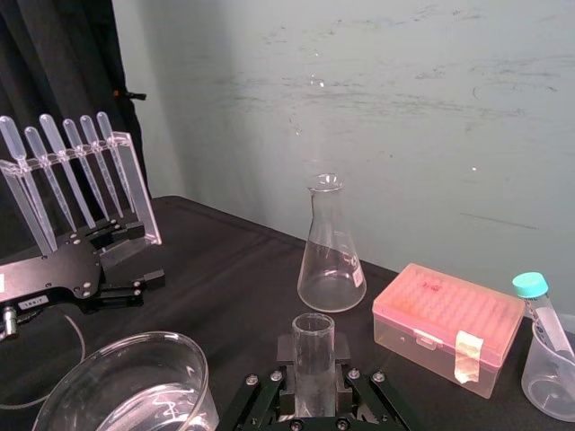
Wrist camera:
Seen from the camera, the surface at (143, 360) lies at a depth of 25.3 cm.
How much farther the surface at (129, 50) is than the surface at (362, 142) from the camera: 49.5 cm.
Looking through the camera, the surface at (168, 242) is about 61.4 cm away.
From the viewpoint of this photo, the surface at (261, 22) is 79.8 cm away.
The depth of the surface at (225, 319) is 43.0 cm.
The distance between the lens and the surface at (112, 332) is 42.7 cm.
